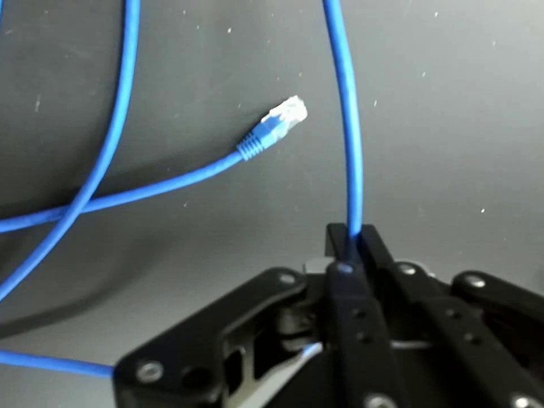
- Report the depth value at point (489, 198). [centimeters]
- 30.7 centimeters
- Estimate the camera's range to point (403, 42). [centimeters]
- 23.1 centimeters
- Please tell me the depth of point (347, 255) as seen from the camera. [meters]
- 0.141 meters
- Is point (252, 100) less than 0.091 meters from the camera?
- no
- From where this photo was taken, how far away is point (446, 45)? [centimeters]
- 24.2 centimeters
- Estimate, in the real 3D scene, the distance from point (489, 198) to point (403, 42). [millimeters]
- 145 millimeters
